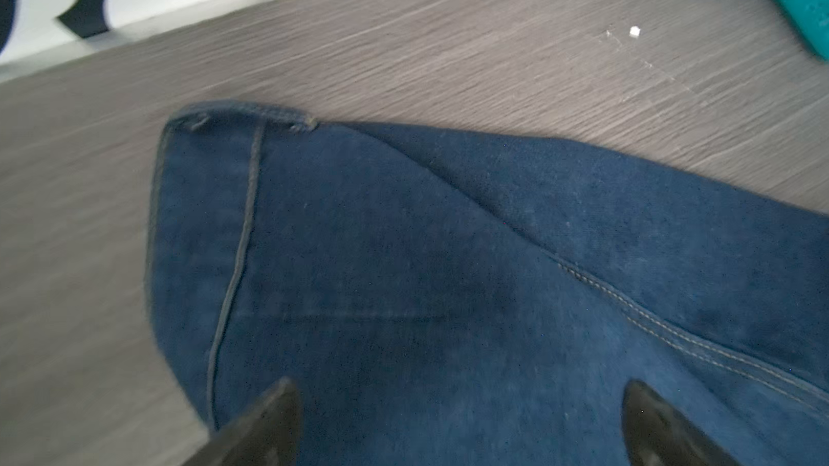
- After a forward step of 4 centimetres, would the gripper's fingertips sit short of the denim seen at (458, 278)? Yes or no?
= yes
- Is the gripper's alignment error with respect to the denim seen at (458, 278) more than 4 centimetres? Yes or no?
= no
